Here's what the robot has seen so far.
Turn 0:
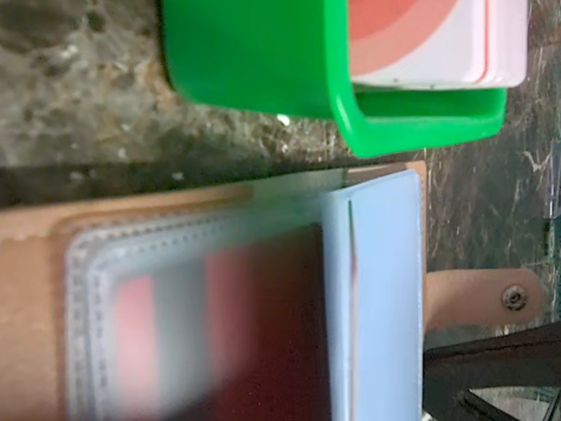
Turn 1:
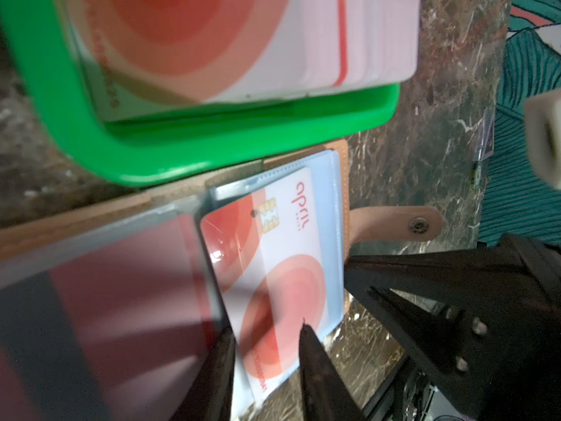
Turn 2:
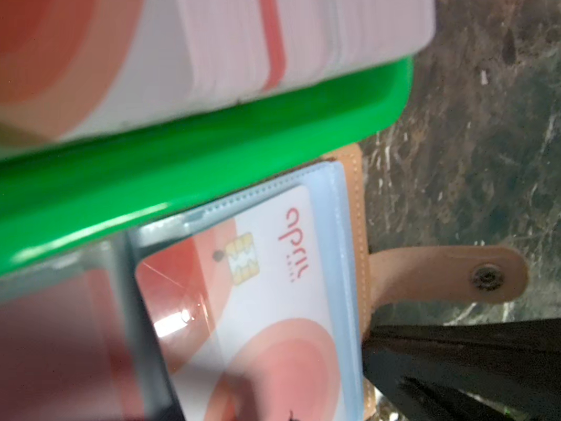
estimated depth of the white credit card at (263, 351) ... 98 millimeters
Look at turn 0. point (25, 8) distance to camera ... 77 millimeters
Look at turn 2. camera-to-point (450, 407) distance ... 120 millimeters
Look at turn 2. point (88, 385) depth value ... 73 millimeters
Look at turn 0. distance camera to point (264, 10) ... 74 millimeters
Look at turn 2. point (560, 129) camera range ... 263 millimeters
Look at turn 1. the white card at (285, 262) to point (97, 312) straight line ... 67 millimeters
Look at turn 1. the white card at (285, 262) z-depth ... 103 millimeters
